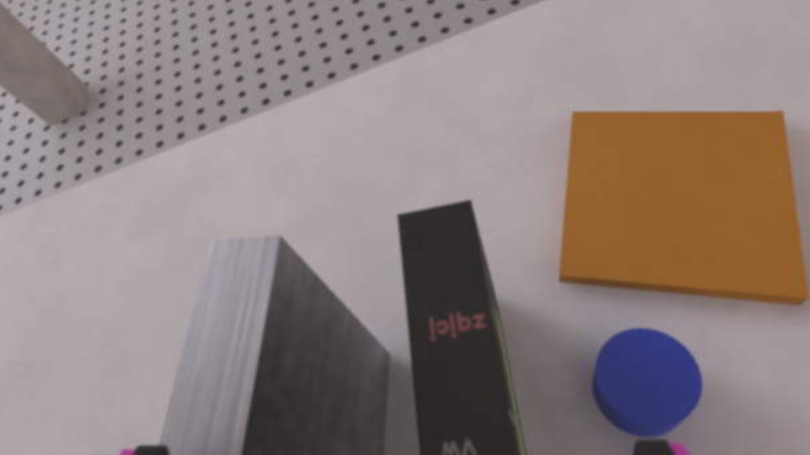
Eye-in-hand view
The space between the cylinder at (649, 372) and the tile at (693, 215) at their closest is 2.6 cm.
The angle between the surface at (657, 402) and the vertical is 90°.
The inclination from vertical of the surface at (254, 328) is 90°.
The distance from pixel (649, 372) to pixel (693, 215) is 8.4 cm.
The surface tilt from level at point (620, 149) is 0°.
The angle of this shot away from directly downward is 32°.
